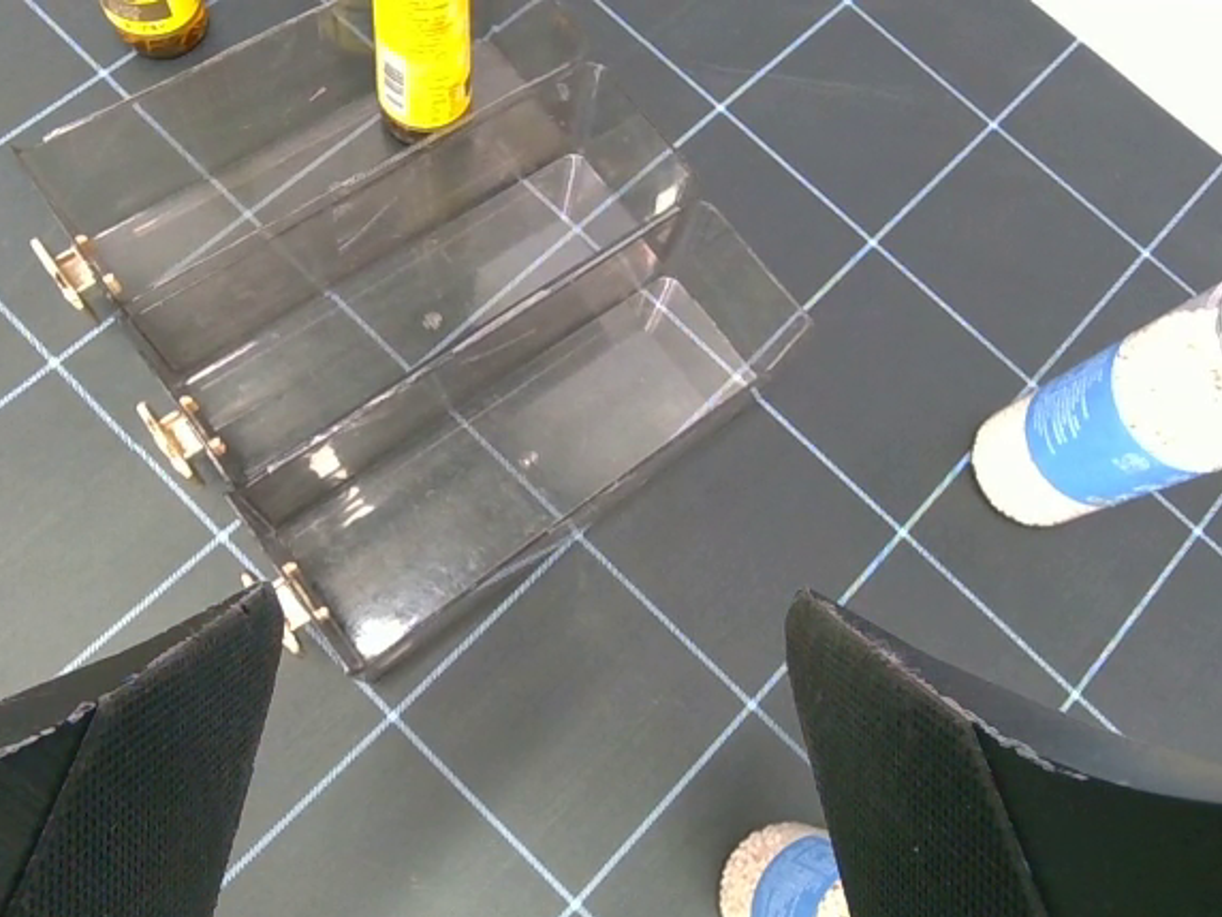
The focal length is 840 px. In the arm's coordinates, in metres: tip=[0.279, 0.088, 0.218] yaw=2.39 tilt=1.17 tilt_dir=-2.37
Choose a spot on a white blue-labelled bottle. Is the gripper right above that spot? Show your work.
White blue-labelled bottle: at (1129, 426)
Spot straight below the gripper: (482, 697)
Error right in the image ≈ 0.230 m
Error up in the image ≈ 0.093 m
Image right, in the arm's axes = (cos(yaw), sin(yaw)) = (cos(2.39), sin(2.39)) = (-0.731, 0.683)
Image up, in the arm's axes = (-sin(yaw), cos(yaw)) = (-0.683, -0.731)
Move = error right × image right + error up × image up = 0.230 × (-0.731, 0.683) + 0.093 × (-0.683, -0.731) = (-0.232, 0.089) m
Goal = tip + move = (0.279, 0.088) + (-0.232, 0.089) = (0.047, 0.177) m
Length of the move = √((-0.232)² + 0.089²) = 0.248 m
Lined up (within 0.02 m)? 0.248 ≥ 0.02, so no
